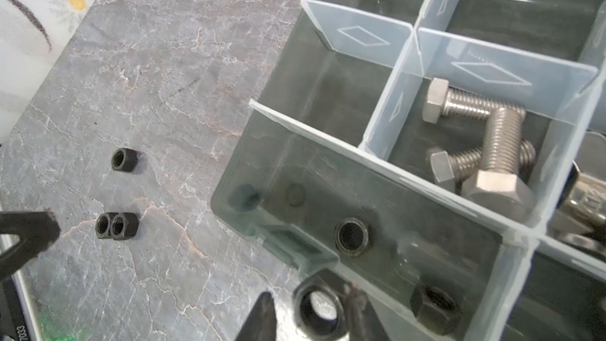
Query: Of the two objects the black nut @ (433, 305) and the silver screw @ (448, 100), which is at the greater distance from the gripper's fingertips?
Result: the silver screw
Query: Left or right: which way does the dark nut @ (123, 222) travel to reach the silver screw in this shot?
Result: right
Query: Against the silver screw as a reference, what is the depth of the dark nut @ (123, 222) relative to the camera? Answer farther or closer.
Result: farther
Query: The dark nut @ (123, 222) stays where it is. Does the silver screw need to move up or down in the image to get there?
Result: down
